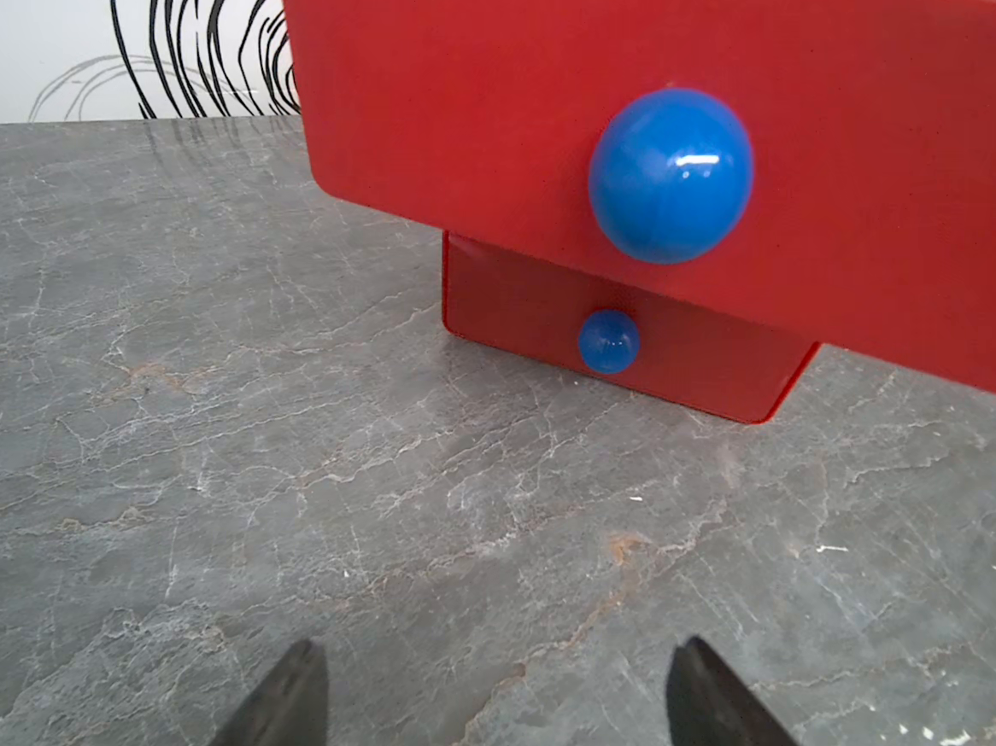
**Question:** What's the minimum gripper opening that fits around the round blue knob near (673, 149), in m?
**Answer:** It's about 0.029 m across.

